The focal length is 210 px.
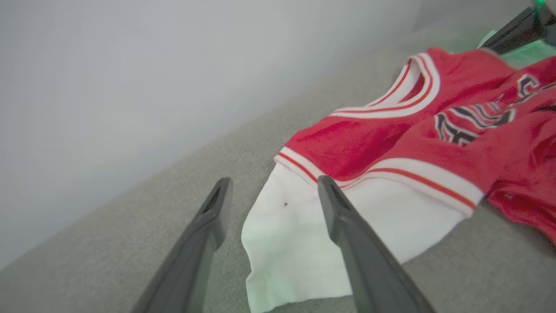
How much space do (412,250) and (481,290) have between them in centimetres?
4.8

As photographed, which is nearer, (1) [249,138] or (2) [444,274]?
(2) [444,274]

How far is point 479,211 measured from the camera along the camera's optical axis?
0.16 metres

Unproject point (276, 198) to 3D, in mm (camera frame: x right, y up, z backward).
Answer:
(0, -44, -201)

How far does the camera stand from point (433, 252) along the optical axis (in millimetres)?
151

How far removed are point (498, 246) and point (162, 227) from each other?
278 millimetres

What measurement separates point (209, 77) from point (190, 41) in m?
0.06

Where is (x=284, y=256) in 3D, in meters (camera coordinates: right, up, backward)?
(0.006, -0.083, -0.167)

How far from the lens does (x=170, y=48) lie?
0.28m

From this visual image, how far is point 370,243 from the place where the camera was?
0.07m

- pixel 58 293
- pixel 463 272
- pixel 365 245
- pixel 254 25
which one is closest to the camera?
pixel 365 245

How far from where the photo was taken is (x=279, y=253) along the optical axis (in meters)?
0.17

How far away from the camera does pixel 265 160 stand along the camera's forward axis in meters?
0.24

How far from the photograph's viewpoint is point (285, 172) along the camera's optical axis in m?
0.22

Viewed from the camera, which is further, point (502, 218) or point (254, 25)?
point (254, 25)

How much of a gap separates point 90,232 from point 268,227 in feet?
0.65

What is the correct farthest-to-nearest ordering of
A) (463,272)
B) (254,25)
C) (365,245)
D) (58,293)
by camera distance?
(254,25) → (58,293) → (463,272) → (365,245)

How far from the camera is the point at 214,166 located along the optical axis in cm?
24.5

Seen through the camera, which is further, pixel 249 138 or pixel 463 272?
pixel 249 138

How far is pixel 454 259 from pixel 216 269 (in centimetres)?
17.6

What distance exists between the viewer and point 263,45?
13.27 inches

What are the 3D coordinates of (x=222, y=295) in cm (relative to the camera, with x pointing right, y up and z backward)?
(-4.1, -10.9, -16.0)
